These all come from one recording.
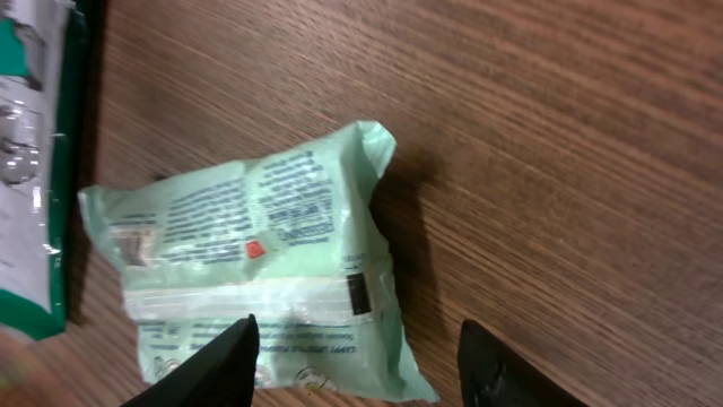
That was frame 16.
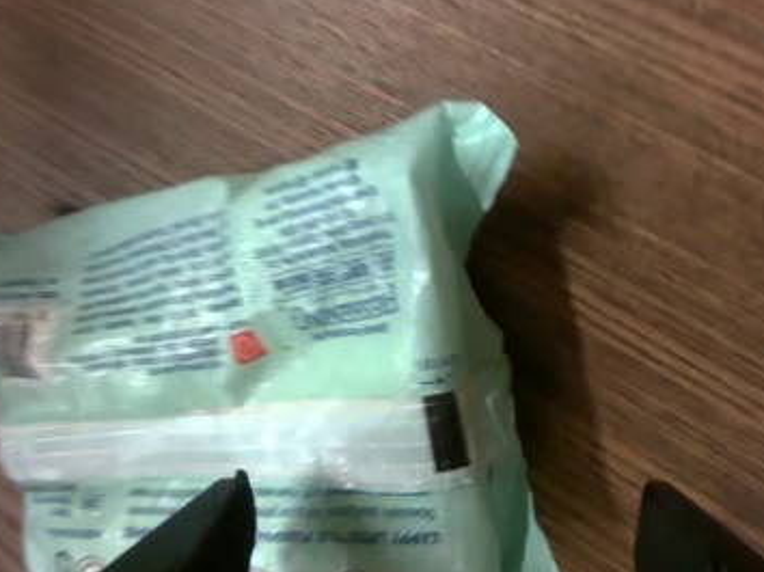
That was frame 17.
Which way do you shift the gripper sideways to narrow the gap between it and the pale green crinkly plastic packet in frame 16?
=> left
